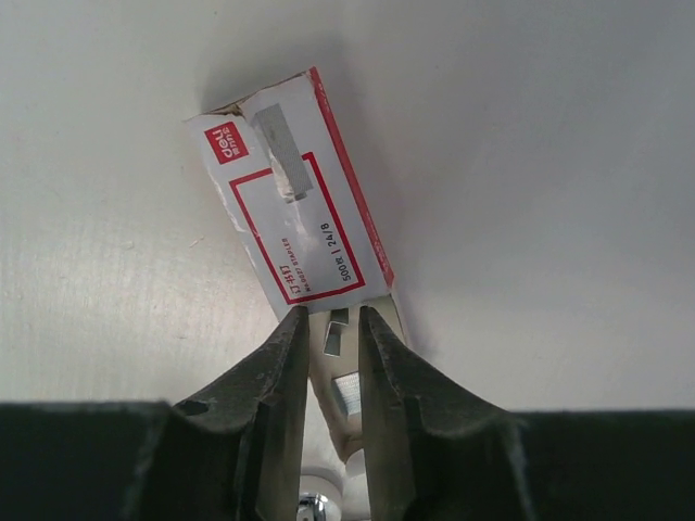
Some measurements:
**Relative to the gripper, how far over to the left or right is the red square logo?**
1 in left.

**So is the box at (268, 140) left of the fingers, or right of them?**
Left, judging by the image.

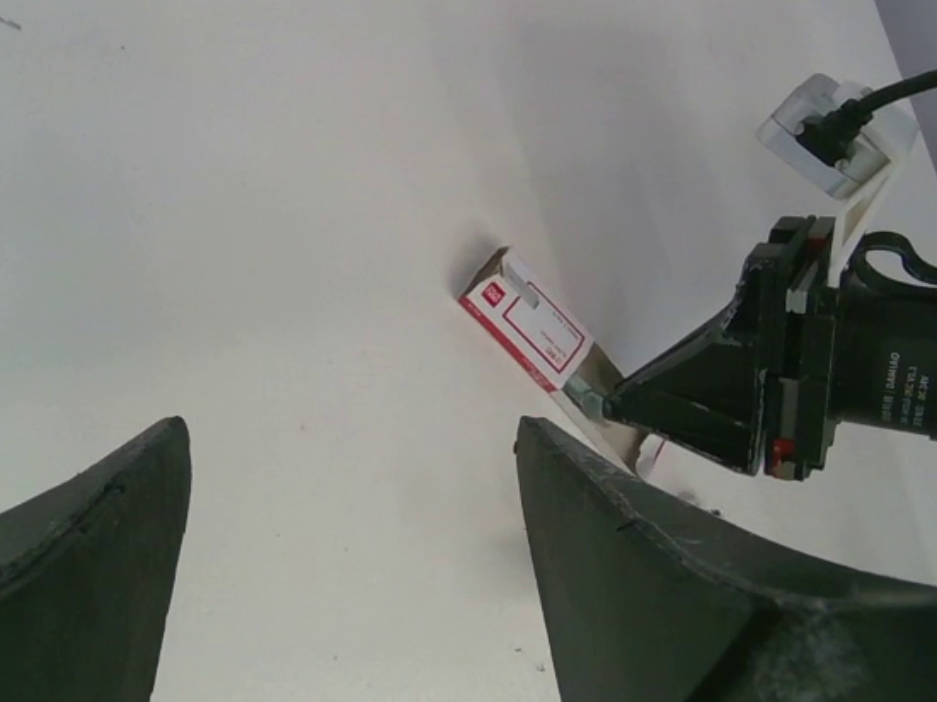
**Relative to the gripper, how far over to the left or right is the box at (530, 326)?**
3 in right.

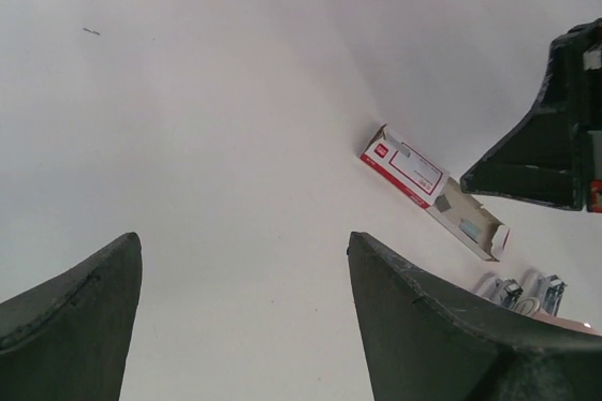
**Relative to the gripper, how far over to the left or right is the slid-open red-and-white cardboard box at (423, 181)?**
6 in right.

